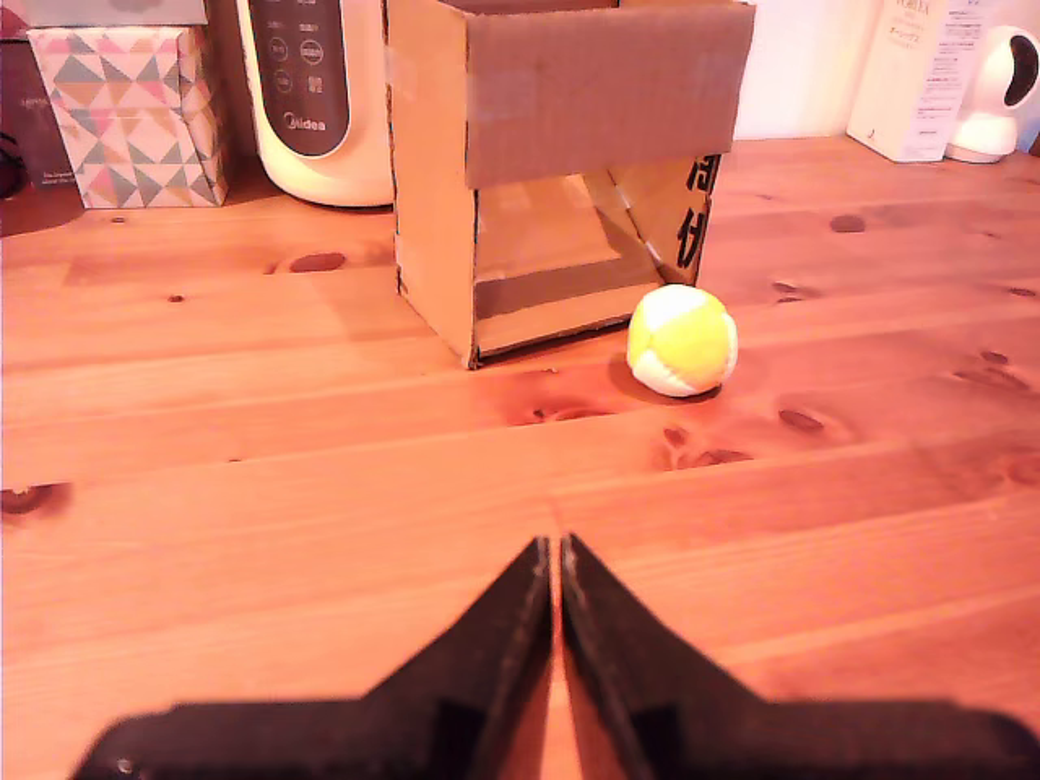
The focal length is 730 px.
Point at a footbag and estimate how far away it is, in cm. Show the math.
Position in the image: (684, 342)
Opposite edges: (681, 285), (681, 397)
Size in the image = 397 − 285 = 112 px
Actual size ≈ 5.8 cm
Distance from the camera = focal length × actual size / size in the image = 730 × 5.8 / 112 = 37.8 cm
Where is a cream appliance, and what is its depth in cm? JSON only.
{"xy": [317, 98], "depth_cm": 50.1}
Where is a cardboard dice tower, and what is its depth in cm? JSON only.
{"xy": [561, 155], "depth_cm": 36.2}
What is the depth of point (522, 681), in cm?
8.4
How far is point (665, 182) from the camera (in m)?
0.437
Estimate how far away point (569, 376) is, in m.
0.403
